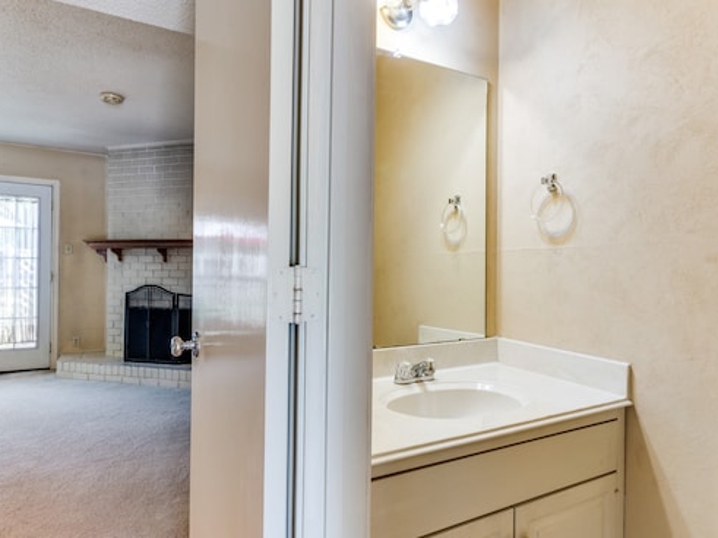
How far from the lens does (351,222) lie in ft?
2.27

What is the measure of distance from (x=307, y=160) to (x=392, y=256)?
1.01 metres

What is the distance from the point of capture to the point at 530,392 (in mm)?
1406

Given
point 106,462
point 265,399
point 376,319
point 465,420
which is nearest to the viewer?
point 265,399

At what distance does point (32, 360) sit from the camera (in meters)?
5.04

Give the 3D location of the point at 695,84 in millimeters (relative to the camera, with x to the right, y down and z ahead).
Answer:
(910, -500, 1166)

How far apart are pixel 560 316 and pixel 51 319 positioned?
17.6 feet

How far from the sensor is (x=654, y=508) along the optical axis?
4.09ft

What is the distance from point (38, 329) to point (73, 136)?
208cm

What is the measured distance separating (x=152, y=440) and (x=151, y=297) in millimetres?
2169

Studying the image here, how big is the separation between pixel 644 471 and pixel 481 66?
1544mm

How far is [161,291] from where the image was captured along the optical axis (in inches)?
192

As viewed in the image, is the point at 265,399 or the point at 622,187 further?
the point at 622,187

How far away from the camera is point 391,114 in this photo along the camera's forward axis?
1663mm

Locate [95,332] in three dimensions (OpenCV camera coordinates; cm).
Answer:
(-293, 71, 525)

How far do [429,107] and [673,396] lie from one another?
4.19 ft

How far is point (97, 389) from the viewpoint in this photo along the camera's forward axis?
4346 millimetres

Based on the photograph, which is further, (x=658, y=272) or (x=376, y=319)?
(x=376, y=319)

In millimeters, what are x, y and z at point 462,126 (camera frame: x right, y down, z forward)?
(423, -575, 1802)

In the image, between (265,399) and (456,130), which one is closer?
(265,399)

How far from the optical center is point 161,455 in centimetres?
285

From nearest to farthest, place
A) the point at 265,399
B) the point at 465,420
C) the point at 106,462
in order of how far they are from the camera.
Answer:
the point at 265,399 → the point at 465,420 → the point at 106,462

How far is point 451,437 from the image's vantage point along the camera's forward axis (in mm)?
1032
